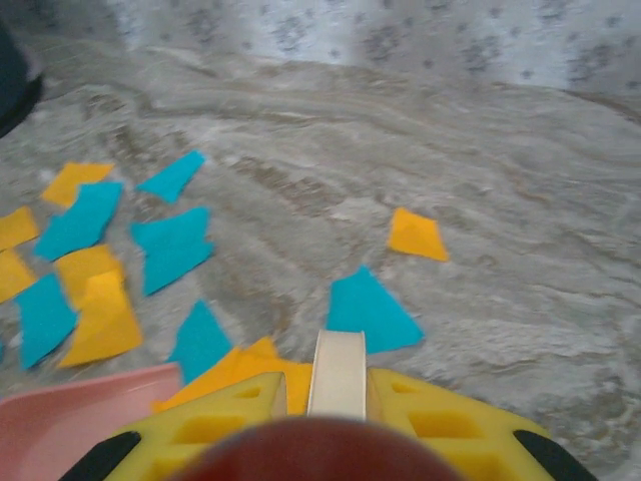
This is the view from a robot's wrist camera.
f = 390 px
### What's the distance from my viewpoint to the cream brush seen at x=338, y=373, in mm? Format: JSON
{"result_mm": 88}

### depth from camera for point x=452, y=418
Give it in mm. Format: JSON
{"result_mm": 71}

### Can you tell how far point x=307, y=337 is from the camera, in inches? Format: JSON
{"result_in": 11.7}

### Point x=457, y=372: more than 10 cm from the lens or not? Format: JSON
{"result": true}

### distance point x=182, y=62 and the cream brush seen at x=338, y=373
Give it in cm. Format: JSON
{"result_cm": 53.5}

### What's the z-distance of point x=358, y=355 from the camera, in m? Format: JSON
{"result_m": 0.092}

